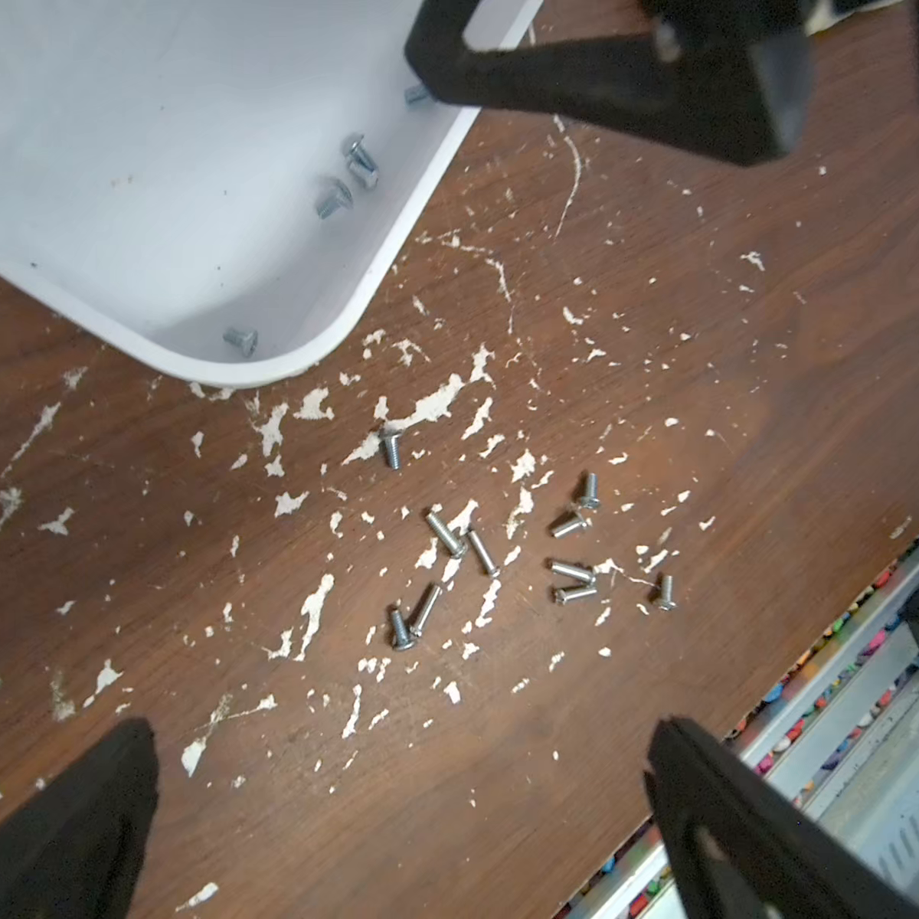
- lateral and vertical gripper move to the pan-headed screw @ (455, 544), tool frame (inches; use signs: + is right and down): [+1.0, +2.0]
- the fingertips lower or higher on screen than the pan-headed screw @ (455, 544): lower
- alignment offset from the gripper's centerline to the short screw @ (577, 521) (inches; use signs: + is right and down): [+3.4, +2.1]
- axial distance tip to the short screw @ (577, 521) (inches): 5.8
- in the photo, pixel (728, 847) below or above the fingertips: below
